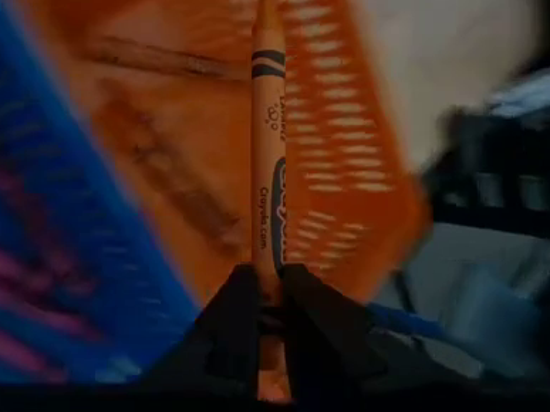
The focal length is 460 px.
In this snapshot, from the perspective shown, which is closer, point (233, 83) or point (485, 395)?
point (485, 395)

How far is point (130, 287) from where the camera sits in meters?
0.147

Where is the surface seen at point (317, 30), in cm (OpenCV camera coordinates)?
(1.6, -6.8, 18.0)

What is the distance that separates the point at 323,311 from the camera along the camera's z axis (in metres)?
0.078

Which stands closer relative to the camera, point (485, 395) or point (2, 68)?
point (485, 395)

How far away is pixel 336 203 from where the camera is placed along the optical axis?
0.228 metres

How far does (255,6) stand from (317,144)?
2.60 inches

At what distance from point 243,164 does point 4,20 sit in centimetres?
13.1

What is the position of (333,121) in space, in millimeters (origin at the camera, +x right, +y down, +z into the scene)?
(25, -37, 203)

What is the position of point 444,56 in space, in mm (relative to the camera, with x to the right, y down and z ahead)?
(118, -105, 333)

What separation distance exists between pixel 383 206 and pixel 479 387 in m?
0.180

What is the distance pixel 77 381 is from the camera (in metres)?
0.167

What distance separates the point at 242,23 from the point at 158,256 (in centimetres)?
11.8

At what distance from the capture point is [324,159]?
0.716ft

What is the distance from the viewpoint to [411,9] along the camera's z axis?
0.299 meters

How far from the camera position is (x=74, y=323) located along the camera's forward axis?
165 mm

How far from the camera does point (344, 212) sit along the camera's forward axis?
22.5 cm

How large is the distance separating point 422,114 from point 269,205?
9.87 inches

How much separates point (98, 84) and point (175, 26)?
4.2 cm

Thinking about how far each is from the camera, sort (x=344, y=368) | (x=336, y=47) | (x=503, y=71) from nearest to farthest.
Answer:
(x=344, y=368), (x=336, y=47), (x=503, y=71)

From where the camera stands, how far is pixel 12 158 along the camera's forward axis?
134 millimetres

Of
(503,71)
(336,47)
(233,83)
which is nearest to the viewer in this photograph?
(336,47)

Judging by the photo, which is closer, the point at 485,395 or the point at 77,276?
the point at 485,395
